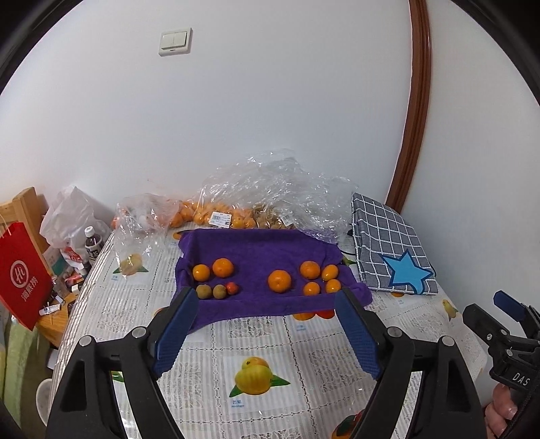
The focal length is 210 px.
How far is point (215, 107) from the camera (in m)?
0.48
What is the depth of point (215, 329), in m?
0.31
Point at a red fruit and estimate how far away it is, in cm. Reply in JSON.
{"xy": [233, 288], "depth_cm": 36.4}
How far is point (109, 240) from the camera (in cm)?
44.7
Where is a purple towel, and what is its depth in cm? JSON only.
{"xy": [257, 252], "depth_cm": 48.1}
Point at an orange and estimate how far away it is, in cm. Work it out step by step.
Location: (280, 281)
Edge pixels: (267, 281), (291, 281)
Apparent size = 291 − 267 = 24 px
Actual size ≈ 4.4 cm
Distance from the camera = focal length × actual size ÷ apparent size = 210 × 4.4 ÷ 24 = 38.5 cm
